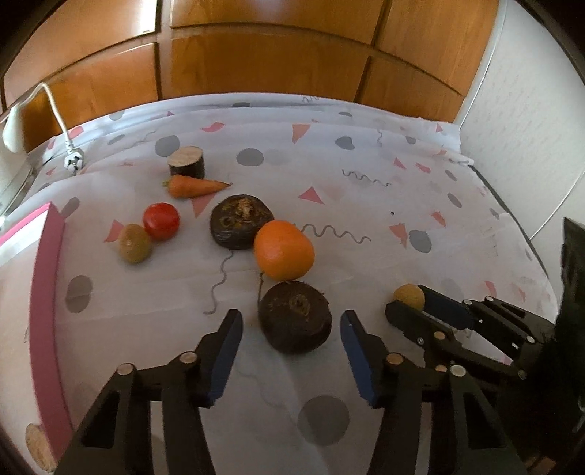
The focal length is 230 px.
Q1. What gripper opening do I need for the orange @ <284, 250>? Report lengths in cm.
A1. 4.0 centimeters

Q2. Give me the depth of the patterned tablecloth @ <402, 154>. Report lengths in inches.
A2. 12.5 inches

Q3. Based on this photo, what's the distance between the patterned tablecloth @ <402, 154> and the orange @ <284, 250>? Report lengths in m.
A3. 0.315 meters

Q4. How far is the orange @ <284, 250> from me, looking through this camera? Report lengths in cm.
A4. 13.1 centimeters

